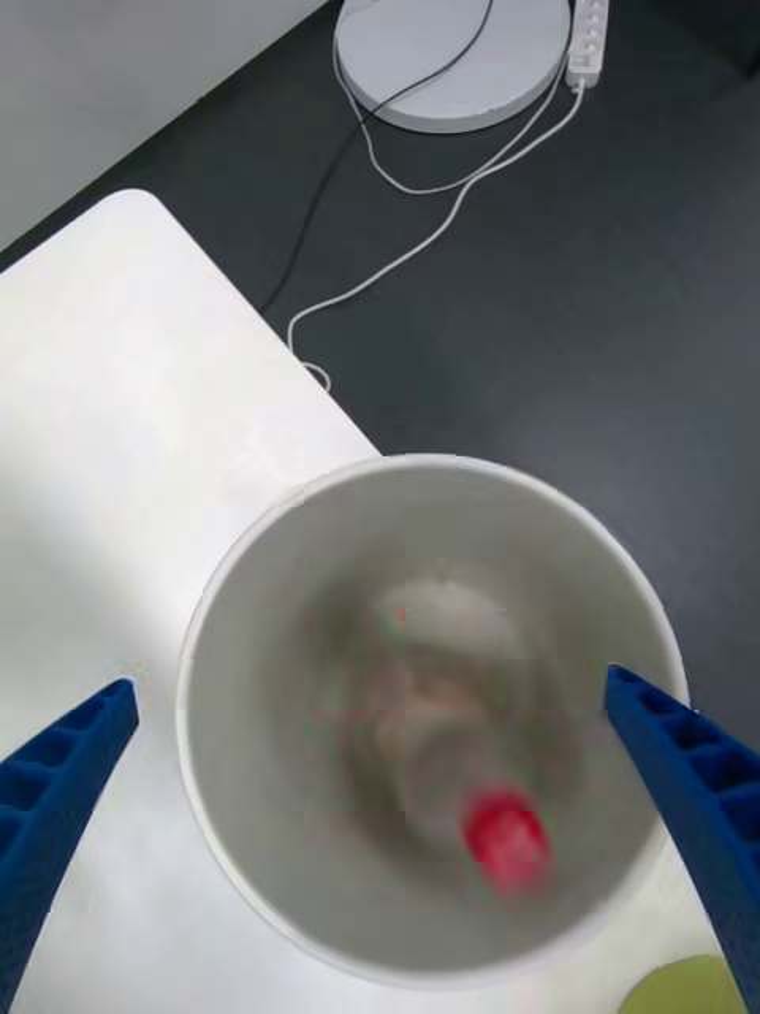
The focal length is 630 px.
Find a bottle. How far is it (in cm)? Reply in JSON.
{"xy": [499, 832], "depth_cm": 30.3}
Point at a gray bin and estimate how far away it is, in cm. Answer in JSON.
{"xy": [255, 713], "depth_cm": 32.5}
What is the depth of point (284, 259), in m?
1.49
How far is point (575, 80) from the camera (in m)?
1.50
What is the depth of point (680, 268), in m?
1.35
